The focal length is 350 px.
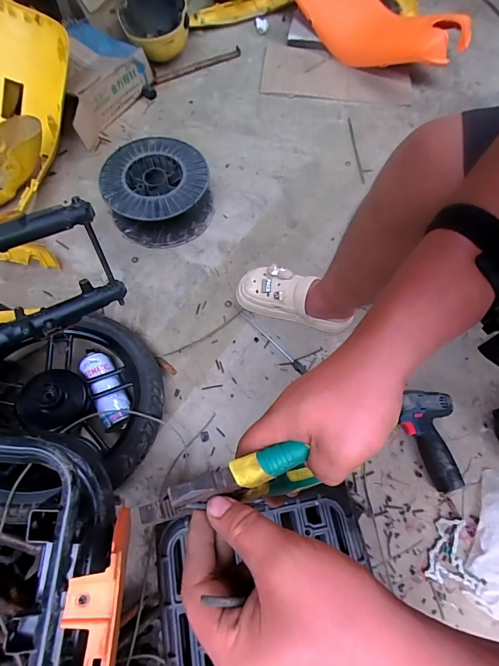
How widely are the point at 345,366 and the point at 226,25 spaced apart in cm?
207.4

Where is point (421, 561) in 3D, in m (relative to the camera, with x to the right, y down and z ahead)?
(0.325, 0.432, 0.660)

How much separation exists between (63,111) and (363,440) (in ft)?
4.08

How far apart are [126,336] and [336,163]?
0.88 meters

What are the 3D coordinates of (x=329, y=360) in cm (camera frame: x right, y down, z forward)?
(5.5, 1.9, 24.2)

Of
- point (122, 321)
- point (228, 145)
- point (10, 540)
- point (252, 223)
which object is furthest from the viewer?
point (228, 145)

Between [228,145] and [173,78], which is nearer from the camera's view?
[228,145]

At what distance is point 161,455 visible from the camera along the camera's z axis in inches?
28.27

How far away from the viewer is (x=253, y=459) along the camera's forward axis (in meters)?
0.24

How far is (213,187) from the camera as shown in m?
1.02

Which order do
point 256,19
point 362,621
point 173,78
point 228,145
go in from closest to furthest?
point 362,621 → point 228,145 → point 173,78 → point 256,19

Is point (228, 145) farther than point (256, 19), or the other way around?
point (256, 19)

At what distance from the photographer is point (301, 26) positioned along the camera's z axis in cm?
162.5

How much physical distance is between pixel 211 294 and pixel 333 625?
2.494ft

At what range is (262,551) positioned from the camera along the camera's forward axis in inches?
7.38

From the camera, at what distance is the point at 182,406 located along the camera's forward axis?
2.487ft

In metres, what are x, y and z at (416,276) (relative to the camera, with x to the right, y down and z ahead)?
(0.110, -0.037, 0.228)

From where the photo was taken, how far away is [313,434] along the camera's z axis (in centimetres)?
22.3

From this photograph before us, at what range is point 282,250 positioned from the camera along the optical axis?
3.122 ft

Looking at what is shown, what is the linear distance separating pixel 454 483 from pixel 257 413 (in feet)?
1.33

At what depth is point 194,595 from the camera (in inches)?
7.47

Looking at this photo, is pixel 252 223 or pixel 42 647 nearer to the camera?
pixel 42 647

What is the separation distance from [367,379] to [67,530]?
347mm
